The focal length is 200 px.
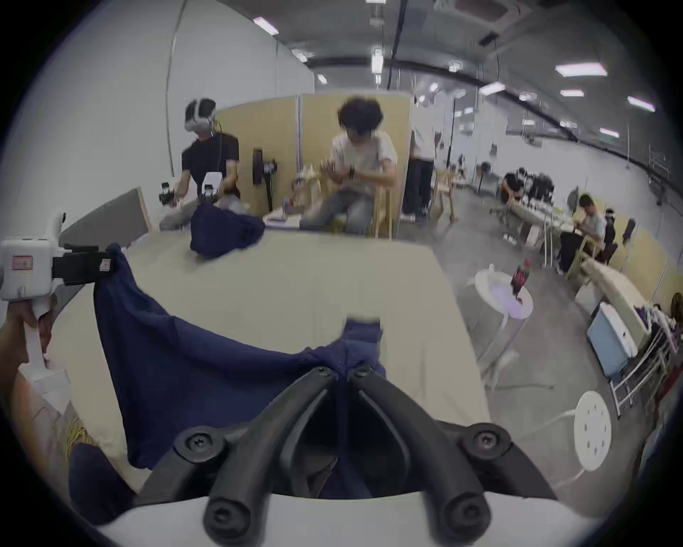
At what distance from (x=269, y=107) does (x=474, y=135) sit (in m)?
6.879

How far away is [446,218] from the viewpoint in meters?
2.871

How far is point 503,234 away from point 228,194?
3.704 m

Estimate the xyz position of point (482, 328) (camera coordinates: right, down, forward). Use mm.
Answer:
(581, 226, 686)

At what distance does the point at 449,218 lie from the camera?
9.480ft

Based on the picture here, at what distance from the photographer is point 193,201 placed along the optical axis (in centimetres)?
120.9

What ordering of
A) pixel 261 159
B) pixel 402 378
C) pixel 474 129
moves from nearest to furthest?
1. pixel 402 378
2. pixel 261 159
3. pixel 474 129

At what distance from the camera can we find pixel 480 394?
13.79 inches

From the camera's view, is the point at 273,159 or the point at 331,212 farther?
the point at 273,159

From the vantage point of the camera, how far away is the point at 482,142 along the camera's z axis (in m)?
4.798

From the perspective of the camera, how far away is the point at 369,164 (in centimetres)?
114.8

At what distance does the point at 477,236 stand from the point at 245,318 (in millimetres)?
2886

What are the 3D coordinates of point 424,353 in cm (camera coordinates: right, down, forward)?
(20.8, 19.9, 45.8)

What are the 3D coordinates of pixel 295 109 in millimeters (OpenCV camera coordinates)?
(-423, -1500, 1418)

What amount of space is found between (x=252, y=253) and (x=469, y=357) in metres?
0.878

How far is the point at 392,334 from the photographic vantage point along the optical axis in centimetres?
50.7

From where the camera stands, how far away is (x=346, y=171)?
1053 mm

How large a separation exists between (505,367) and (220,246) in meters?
1.630

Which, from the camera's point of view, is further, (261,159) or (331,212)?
(261,159)

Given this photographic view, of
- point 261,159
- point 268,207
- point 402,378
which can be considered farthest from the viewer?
point 268,207

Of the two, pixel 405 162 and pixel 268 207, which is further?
pixel 268 207

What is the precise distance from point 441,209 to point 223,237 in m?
3.332

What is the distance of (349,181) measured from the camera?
1.286 meters
